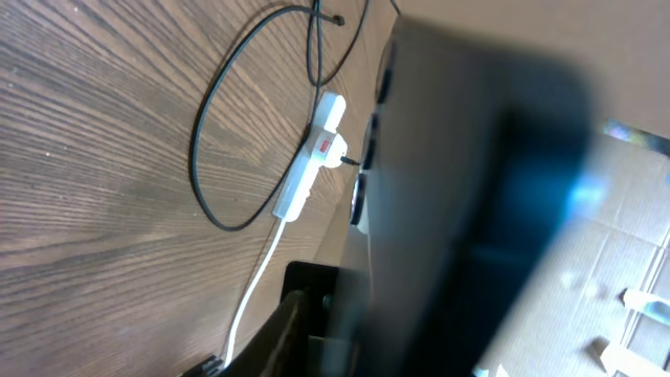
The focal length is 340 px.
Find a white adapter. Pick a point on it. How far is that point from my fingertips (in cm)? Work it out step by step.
Where the fingertips would meet: at (332, 309), depth: about 9.5 cm
White adapter: at (321, 152), depth: about 48.7 cm
Ahead = object depth - fingertip depth = 48.7 - 9.5 = 39.2 cm
Right of the fingertips: about -1.9 cm
Down from the fingertips: about -8.6 cm
Straight-line distance = sqrt(ahead^2 + right^2 + down^2) = sqrt(39.2^2 + (-1.9)^2 + (-8.6)^2) = 40.2 cm
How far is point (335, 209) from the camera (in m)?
0.92
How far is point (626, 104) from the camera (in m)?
0.73
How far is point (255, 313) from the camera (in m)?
0.63
